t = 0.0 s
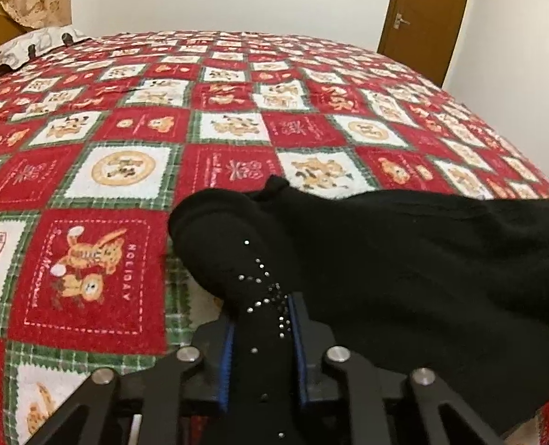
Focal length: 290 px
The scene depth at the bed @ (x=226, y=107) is 335 millimeters.
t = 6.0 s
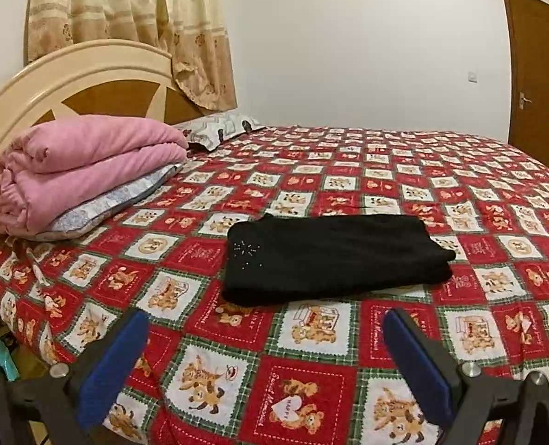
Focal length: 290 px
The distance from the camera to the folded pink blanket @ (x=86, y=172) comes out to 509 millimeters.
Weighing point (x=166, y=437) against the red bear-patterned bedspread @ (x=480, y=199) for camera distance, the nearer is point (x=166, y=437).
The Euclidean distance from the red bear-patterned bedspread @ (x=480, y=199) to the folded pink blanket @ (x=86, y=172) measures 902 millimeters.
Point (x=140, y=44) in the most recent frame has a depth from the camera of 997 millimeters.
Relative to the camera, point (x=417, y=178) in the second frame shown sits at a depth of 718 millimeters.
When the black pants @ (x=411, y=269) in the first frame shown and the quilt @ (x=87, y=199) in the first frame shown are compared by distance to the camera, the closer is the black pants.
